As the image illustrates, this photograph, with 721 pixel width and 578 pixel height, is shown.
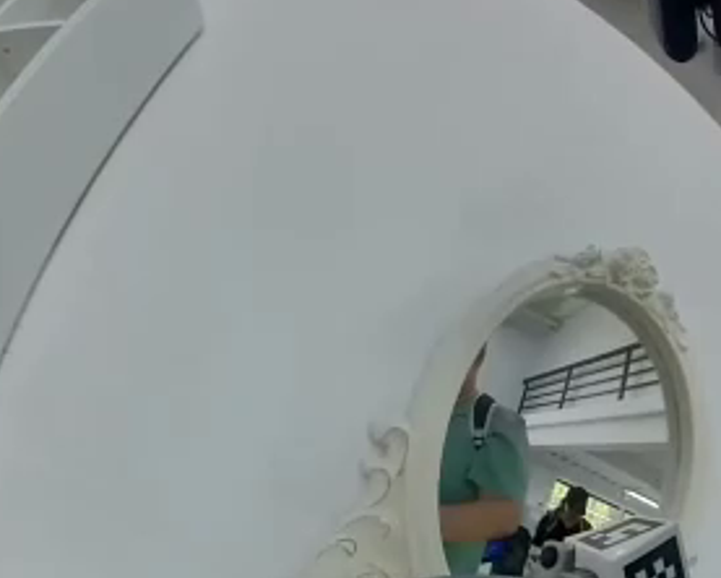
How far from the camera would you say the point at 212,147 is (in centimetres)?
70.6

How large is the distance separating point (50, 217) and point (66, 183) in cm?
6.8

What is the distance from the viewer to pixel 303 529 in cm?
46.1

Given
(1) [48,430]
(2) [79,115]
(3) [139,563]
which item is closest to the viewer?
(3) [139,563]

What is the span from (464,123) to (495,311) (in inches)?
15.02

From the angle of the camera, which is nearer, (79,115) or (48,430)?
(48,430)

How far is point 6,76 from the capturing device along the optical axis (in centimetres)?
55.5

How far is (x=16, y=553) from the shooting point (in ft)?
1.302

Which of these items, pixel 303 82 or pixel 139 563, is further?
pixel 303 82

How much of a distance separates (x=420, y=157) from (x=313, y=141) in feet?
0.616

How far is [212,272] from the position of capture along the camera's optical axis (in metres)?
0.607

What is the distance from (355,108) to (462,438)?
2.009 ft

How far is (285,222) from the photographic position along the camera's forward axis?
2.125 ft

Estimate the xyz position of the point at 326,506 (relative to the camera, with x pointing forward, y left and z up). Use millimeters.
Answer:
(476, 39, -293)

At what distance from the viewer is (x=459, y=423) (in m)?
0.537

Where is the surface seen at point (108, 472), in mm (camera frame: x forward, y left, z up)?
(471, 383, -265)

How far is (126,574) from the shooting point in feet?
1.350

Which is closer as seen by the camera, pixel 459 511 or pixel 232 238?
pixel 459 511

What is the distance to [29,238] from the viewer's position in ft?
1.801

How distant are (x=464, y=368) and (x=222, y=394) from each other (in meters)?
0.352

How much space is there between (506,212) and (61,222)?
787mm

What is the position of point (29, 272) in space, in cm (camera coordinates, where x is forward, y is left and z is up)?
(56.6, 57.7, 6.4)

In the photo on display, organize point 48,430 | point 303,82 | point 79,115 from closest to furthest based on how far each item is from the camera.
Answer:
point 48,430 < point 79,115 < point 303,82
